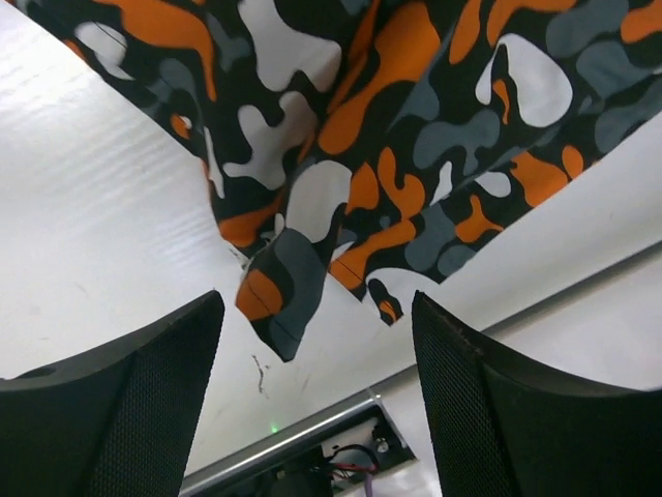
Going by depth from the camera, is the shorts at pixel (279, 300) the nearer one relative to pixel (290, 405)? Yep
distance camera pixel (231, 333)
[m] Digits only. 0.263
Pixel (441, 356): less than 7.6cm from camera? Nope
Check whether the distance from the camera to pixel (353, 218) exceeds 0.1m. Yep
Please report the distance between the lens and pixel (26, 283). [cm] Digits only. 21.0
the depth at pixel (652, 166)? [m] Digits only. 0.282
